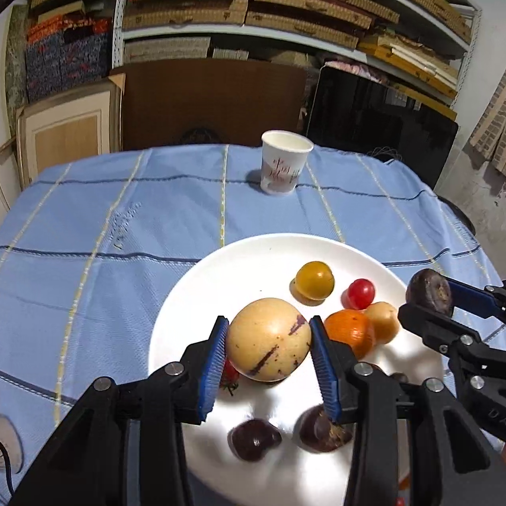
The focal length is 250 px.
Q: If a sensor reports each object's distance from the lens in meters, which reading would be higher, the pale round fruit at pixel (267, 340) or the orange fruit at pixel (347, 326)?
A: the orange fruit
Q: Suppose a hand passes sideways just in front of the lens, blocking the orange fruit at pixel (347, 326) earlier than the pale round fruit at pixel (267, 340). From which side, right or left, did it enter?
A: right
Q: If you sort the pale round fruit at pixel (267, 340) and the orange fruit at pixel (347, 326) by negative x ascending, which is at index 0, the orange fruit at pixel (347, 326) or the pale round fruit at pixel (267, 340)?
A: the orange fruit
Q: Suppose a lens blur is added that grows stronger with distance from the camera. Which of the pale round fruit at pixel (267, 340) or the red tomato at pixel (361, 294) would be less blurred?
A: the pale round fruit
